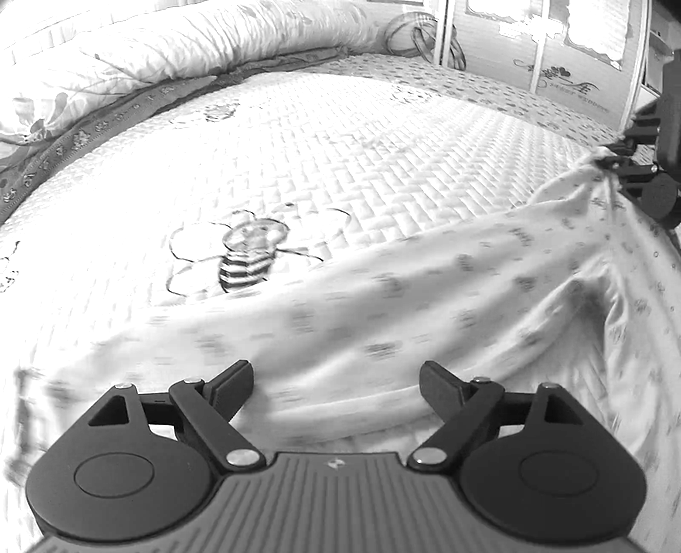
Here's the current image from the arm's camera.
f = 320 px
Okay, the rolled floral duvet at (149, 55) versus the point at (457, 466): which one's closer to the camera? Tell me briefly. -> The point at (457, 466), it seems.
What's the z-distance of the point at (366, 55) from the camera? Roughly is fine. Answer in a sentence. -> I'd say 1001 mm.
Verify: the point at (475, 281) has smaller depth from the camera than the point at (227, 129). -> Yes
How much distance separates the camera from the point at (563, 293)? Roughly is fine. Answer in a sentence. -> That's 164 mm.
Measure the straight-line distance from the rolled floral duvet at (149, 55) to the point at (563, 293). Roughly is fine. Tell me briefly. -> Around 760 mm.
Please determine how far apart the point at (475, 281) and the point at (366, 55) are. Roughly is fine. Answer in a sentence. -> It's about 1238 mm.
